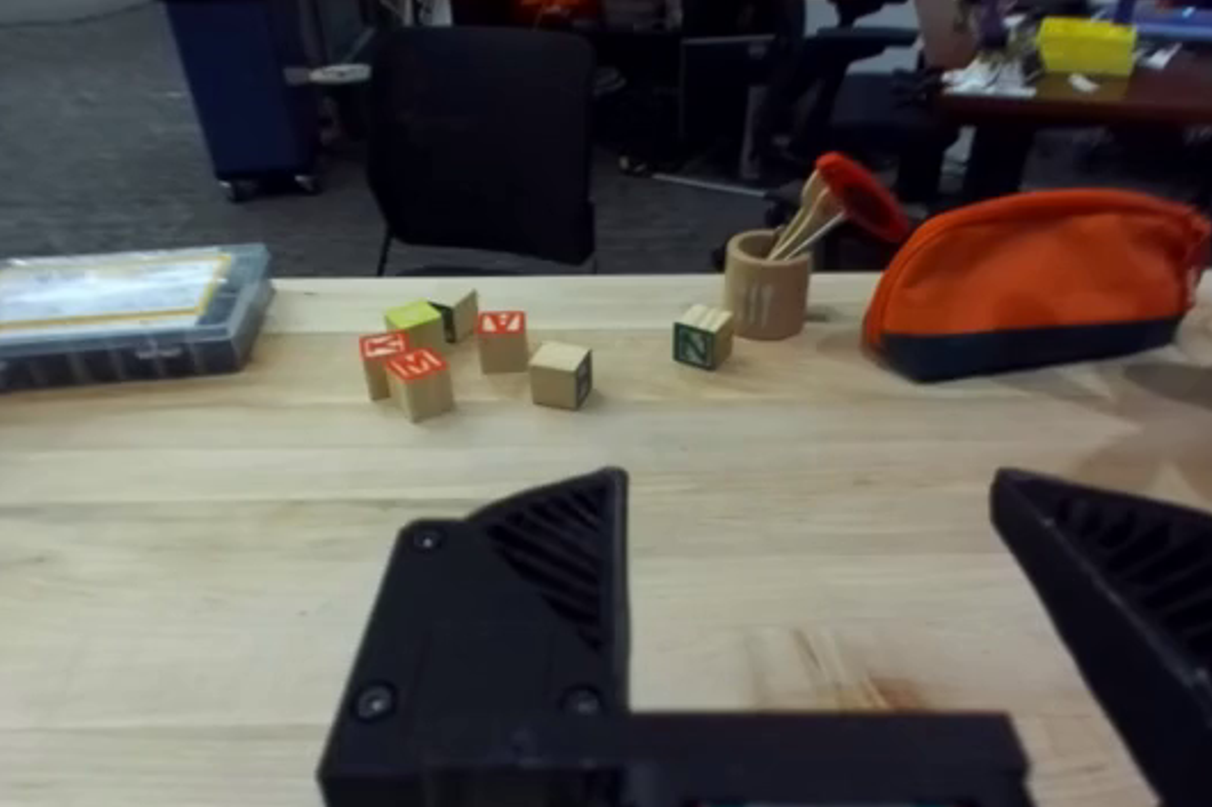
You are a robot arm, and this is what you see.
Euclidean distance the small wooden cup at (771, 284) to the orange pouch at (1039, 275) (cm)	16.9
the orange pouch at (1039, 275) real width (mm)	113
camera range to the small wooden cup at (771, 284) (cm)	55.9
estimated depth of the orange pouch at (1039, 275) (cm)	53.4
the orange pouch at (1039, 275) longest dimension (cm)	23.4
